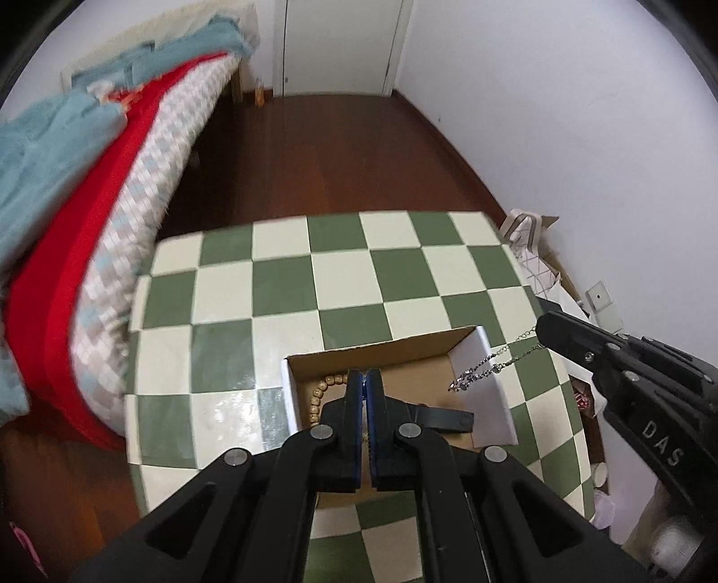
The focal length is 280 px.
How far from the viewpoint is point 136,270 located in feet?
1.051

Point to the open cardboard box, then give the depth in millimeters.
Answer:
[494,404], 220 millimeters

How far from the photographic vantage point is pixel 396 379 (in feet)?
0.917

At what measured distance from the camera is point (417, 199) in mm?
1127

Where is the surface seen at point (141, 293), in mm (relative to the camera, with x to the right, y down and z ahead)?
(-288, -14, 277)

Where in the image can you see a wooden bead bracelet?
(319,394)

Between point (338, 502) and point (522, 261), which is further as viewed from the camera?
point (522, 261)

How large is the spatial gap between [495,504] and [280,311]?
282 millimetres

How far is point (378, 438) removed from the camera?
0.254 feet

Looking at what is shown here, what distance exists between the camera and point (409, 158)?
50.99 inches

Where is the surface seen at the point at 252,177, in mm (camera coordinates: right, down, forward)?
(-480, -563, 1060)

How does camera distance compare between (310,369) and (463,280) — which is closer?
(310,369)

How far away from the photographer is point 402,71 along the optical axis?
1537 millimetres

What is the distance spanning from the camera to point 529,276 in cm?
72.9

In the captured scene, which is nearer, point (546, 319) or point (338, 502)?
point (546, 319)

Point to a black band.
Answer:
[444,419]

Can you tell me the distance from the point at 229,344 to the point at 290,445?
23.6 centimetres

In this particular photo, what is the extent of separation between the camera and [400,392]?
0.274 m

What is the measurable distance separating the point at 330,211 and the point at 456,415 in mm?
934

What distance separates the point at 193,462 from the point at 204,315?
0.164 metres

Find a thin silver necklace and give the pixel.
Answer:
(489, 363)
